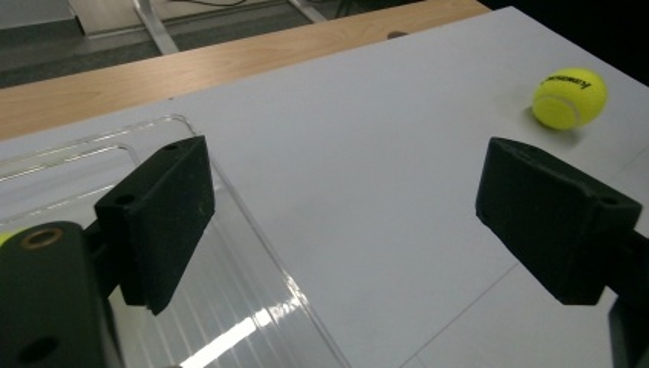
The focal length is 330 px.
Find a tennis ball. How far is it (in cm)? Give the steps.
Pixel: (571, 94)
Endpoints: (570, 68), (570, 128)
Size in the image = 128 − 68 = 60 px
Actual size ≈ 6.3 cm
Depth = focal length × actual size / size in the image = 330 × 6.3 / 60 = 34.6 cm
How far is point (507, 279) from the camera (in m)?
0.254
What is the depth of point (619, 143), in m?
0.391
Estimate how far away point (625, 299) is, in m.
0.063
